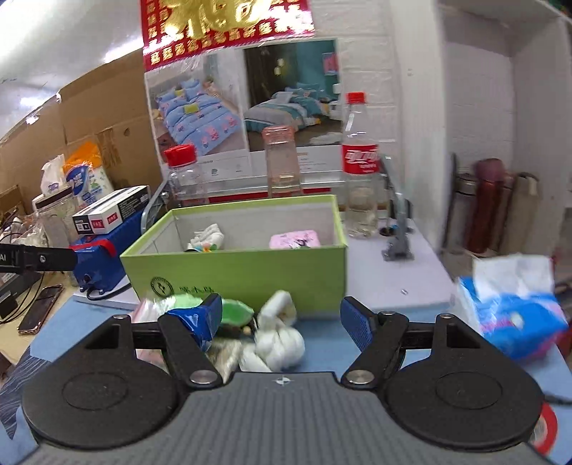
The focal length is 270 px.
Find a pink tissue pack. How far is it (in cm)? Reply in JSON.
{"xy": [296, 239], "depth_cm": 39.8}
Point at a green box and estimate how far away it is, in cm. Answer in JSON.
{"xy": [247, 272], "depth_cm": 28.7}
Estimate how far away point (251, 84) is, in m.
0.466
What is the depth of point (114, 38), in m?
0.423
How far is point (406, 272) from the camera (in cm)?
35.1
